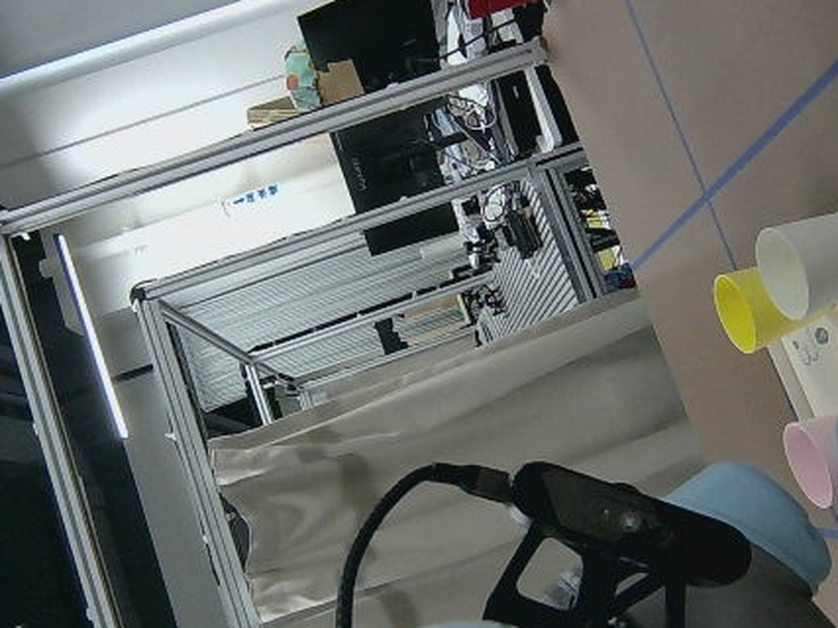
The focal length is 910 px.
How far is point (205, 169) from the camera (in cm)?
143.7
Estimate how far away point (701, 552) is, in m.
0.41
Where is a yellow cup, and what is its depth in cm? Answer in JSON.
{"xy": [750, 318], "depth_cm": 80.5}
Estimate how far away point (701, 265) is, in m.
1.12
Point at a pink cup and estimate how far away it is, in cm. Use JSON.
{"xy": [811, 446], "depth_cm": 75.3}
